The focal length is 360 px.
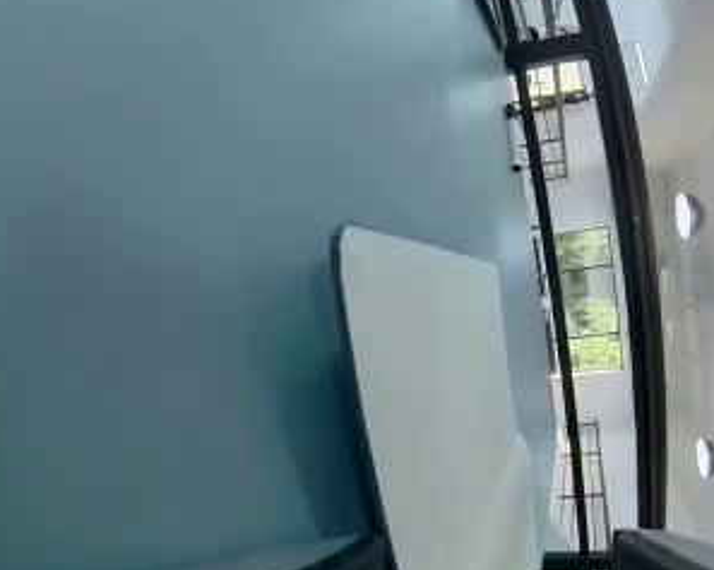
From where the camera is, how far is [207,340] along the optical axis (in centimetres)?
7.9

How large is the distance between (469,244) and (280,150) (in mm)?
192

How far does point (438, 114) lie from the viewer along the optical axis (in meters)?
0.247

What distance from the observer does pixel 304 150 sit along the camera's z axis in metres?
0.118

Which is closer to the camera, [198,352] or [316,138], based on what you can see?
[198,352]

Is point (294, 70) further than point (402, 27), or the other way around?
point (402, 27)

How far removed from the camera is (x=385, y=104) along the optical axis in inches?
6.90

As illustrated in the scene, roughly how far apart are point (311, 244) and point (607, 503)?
6.129m

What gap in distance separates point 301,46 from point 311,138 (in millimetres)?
33

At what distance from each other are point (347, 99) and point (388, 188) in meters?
0.041

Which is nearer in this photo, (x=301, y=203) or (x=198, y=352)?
(x=198, y=352)

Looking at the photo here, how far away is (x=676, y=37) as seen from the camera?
2313 mm

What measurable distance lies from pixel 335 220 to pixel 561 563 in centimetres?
116.6

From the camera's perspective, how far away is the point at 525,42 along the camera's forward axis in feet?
2.436

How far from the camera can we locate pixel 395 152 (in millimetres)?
178

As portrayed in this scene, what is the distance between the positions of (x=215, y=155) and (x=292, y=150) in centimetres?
2.9

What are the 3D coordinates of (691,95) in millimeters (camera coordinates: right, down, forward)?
(3707, -2634, 3044)

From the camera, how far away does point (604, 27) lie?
63.8cm

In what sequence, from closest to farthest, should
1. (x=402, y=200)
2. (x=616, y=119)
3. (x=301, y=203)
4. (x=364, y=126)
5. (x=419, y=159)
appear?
(x=301, y=203)
(x=364, y=126)
(x=402, y=200)
(x=419, y=159)
(x=616, y=119)

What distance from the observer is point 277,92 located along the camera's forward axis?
0.110 m

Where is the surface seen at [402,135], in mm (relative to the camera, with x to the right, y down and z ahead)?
(20, -76, 187)

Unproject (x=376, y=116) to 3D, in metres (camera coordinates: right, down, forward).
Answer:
(0.005, -0.075, 0.164)

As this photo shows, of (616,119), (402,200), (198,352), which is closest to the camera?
(198,352)
